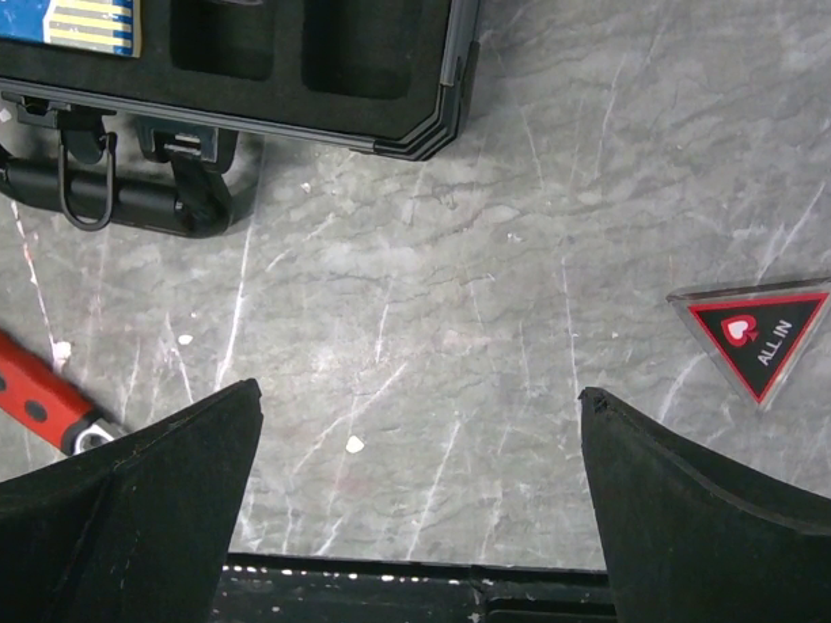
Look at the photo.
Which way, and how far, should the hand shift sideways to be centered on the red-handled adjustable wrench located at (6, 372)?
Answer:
left 233 millimeters
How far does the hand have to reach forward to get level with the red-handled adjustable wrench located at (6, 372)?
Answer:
about 104 millimeters
